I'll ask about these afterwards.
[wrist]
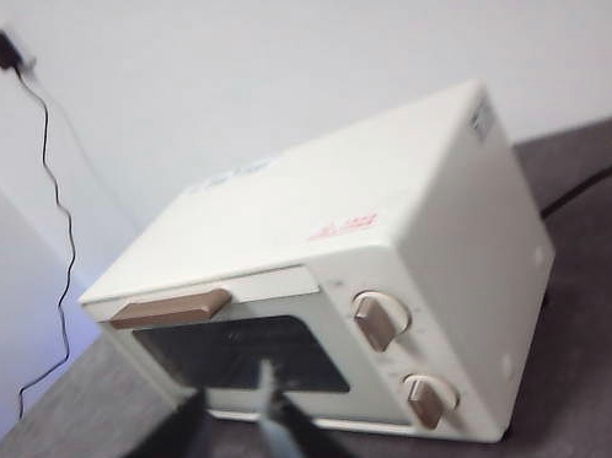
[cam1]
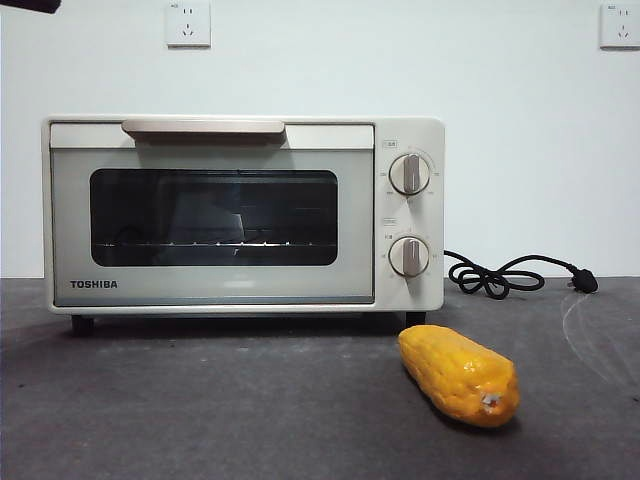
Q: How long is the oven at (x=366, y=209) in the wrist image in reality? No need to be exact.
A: roughly 40 cm
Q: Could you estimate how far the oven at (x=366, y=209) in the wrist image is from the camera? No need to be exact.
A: roughly 34 cm
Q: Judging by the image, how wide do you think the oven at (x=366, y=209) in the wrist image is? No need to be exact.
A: roughly 26 cm
